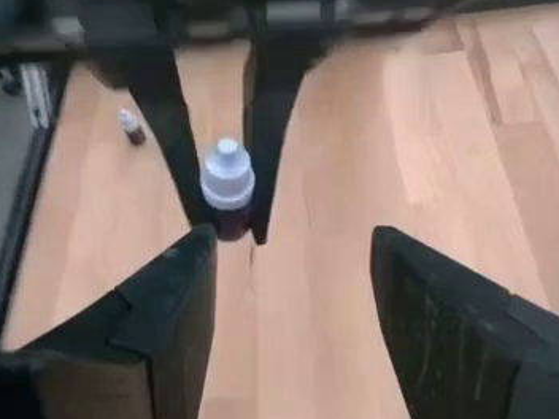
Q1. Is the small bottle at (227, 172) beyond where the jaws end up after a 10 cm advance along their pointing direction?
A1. No

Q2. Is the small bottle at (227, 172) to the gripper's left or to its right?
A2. left

